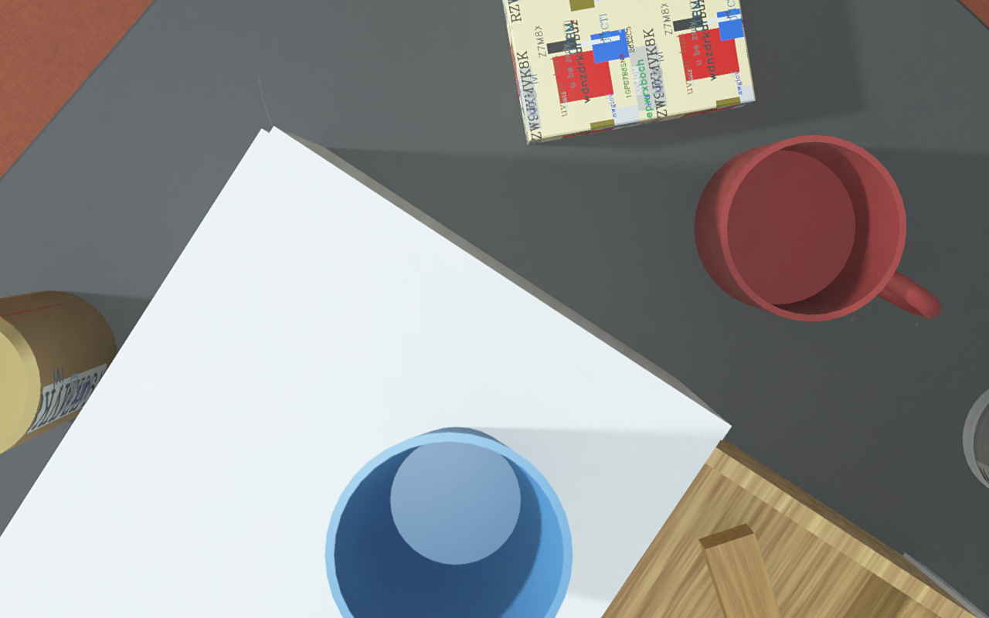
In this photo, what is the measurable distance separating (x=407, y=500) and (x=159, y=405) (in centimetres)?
10.3

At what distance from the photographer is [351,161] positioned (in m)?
0.66

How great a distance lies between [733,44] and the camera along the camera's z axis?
61.9 centimetres

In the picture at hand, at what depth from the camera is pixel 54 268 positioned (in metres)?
0.67

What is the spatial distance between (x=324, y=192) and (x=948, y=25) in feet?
1.12

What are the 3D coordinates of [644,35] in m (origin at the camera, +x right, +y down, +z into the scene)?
(0.070, -0.128, 0.619)

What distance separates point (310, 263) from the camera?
511mm

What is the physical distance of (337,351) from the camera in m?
0.51

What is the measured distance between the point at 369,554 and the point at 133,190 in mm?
277

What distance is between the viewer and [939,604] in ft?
1.83

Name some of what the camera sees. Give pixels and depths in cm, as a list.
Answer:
- cup (449, 533): 51.4 cm

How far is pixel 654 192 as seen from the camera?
66.3 centimetres

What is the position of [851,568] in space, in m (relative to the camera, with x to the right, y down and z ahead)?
(0.180, 0.131, 0.667)

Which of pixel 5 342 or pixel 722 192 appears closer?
pixel 5 342

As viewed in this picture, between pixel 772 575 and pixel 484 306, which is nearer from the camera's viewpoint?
pixel 484 306

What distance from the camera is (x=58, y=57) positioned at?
1.44 m

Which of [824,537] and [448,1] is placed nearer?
[824,537]

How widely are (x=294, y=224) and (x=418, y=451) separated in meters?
0.10
